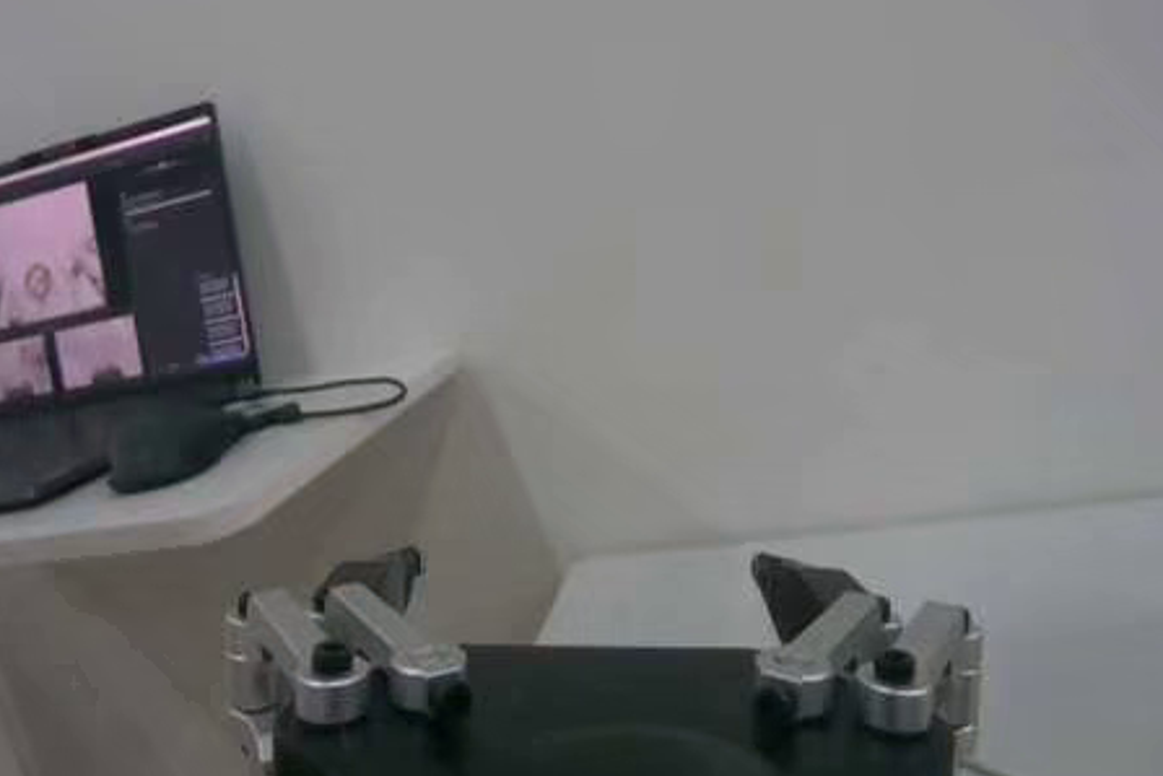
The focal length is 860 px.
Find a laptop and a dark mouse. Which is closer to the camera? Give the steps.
Laptop: pixel (81, 234), depth ≈ 80.8 cm
Dark mouse: pixel (170, 445), depth ≈ 52.7 cm
Comparison: 52.7 < 80.8
Closer: dark mouse
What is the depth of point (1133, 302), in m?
0.613
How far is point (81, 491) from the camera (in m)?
0.546
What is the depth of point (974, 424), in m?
0.656
